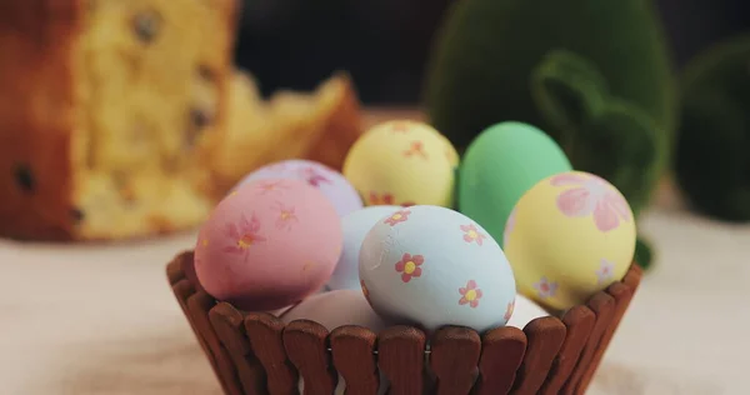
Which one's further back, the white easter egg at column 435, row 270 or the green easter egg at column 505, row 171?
the green easter egg

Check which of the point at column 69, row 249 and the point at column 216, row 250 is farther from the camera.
the point at column 69, row 249

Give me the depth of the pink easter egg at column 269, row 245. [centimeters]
44.7 centimeters

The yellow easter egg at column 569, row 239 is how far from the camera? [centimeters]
47.2 centimeters

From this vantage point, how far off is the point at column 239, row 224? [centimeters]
45.1 centimeters

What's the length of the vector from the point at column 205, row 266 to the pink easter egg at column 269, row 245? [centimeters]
2.5 centimeters

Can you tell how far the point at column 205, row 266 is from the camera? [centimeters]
45.2 centimeters

